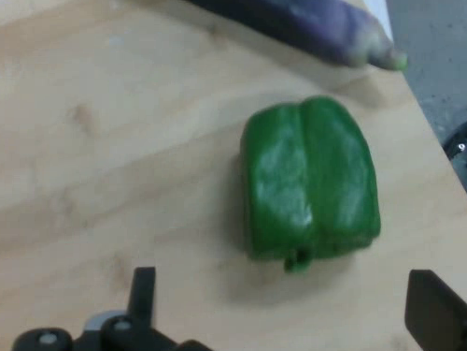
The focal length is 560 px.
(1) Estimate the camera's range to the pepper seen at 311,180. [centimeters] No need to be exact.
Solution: 26 centimeters
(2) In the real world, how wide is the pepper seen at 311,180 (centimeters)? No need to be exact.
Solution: 6 centimeters
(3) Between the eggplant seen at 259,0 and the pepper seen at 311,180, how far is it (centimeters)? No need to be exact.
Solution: 12 centimeters
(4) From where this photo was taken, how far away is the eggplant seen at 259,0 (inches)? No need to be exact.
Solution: 13 inches
